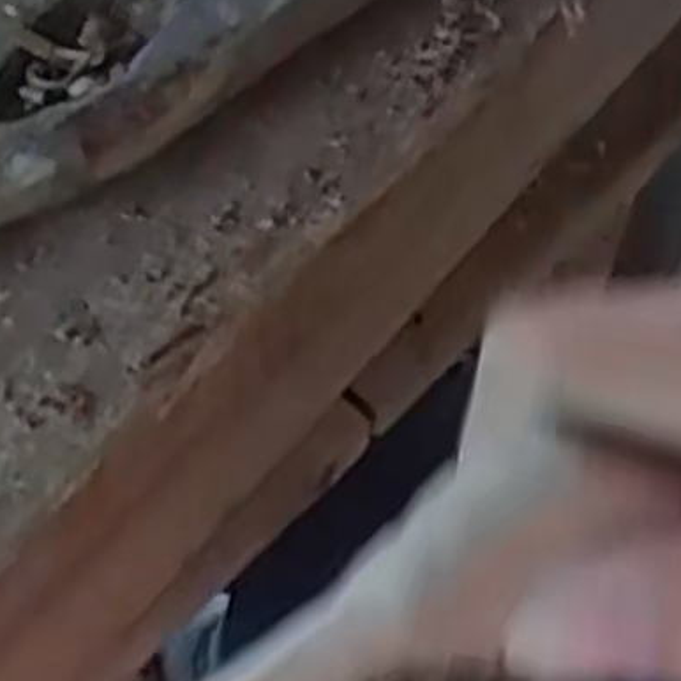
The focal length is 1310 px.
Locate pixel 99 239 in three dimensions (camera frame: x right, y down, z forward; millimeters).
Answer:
(-65, -28, 355)

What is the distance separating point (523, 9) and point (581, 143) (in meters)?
0.097

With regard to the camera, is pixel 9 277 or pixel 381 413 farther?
pixel 381 413

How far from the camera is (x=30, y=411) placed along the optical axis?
330 mm

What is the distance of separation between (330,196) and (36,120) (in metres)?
0.083

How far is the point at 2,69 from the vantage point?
34.8 centimetres

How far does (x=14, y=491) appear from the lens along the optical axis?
32.0cm

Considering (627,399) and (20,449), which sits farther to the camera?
(20,449)

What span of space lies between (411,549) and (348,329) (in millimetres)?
246

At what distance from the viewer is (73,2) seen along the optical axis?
0.366m

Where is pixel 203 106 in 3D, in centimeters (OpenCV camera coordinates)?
(-3.8, -6.5, 36.2)

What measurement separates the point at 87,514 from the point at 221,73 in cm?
12.4

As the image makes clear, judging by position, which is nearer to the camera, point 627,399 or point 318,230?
point 627,399

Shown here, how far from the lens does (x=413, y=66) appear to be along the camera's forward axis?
0.384m

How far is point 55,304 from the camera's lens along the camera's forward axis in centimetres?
34.5

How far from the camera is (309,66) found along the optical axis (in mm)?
387

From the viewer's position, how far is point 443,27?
1.285 ft

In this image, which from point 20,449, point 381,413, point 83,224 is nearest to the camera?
point 20,449

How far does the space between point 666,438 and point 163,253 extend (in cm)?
20.8

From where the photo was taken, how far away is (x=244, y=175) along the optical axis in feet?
1.205

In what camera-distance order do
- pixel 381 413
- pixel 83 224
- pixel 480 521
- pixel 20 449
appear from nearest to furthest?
pixel 480 521 < pixel 20 449 < pixel 83 224 < pixel 381 413

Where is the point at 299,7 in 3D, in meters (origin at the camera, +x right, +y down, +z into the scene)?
(-0.012, -0.096, 0.371)

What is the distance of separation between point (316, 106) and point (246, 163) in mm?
29
